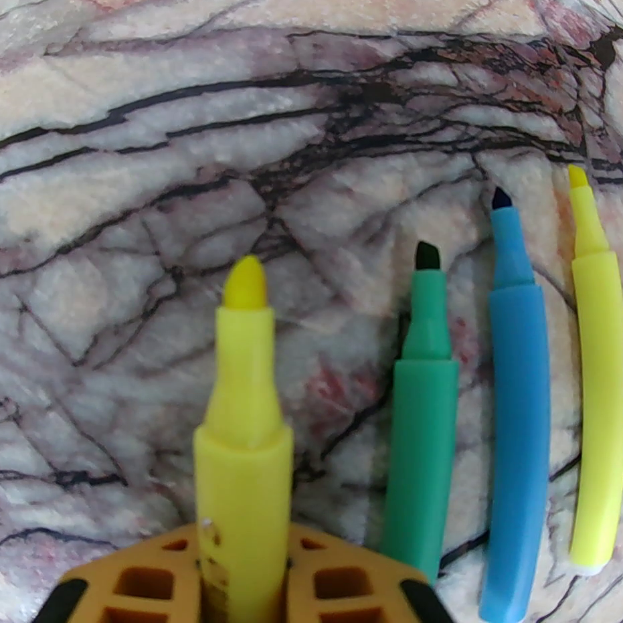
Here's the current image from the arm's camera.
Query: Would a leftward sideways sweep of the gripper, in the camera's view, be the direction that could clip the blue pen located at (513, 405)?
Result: No
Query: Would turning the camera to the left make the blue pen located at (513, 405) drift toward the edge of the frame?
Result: Yes
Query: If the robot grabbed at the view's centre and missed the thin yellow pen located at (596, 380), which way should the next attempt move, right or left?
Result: Right
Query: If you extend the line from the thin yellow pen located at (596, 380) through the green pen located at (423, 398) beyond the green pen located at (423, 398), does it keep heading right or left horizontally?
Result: Left
